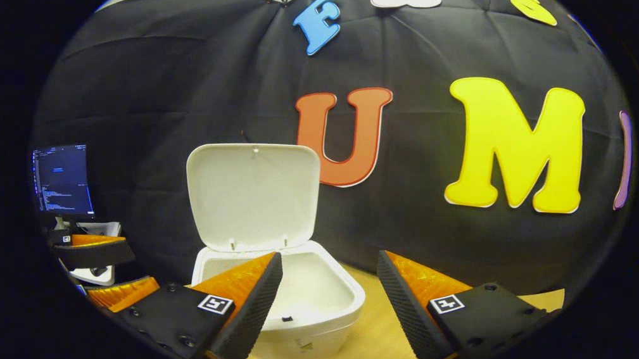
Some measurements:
[request] From this vantage point, how far off is the point at [426, 243] (cm)?
[reply] Around 43.0 cm
[request] Give an estimate of the distance between the point at [166, 212] and the point at [349, 111]. Use cm.
[reply] Around 94.4 cm
[request] Need depth of the point at [345, 35] from the camera. Use cm.
[reply] Around 50.0 cm
[request] Now find how far the point at [448, 263] is from the point at [498, 108]. Use cm.
[reply] Around 43.2 cm
[request] Does the gap between the lens and the point at [349, 111] exceed 120 cm?
[reply] No
[request] what depth is the point at [389, 85] at
Use cm.
[reply] Around 44.2 cm
